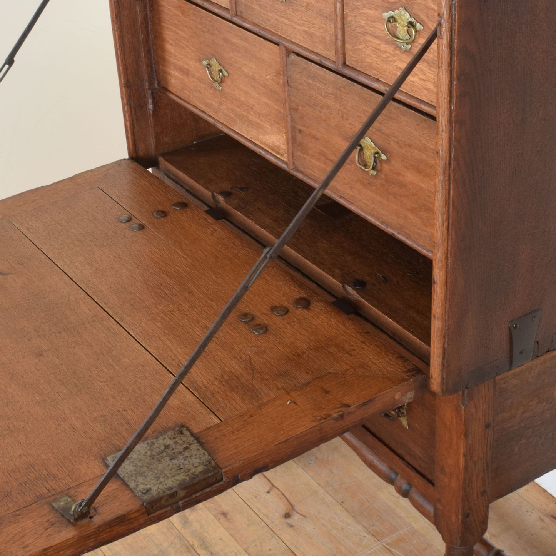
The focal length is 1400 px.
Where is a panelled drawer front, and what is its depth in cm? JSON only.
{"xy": [389, 133], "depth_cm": 151.7}
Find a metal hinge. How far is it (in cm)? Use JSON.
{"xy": [523, 337], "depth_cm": 150.8}
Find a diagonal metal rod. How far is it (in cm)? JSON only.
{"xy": [248, 283], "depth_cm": 142.6}
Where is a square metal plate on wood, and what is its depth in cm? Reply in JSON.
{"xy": [167, 468], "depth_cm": 141.0}
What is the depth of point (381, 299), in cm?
165.2
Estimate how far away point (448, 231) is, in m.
1.38
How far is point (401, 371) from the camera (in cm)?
152.7
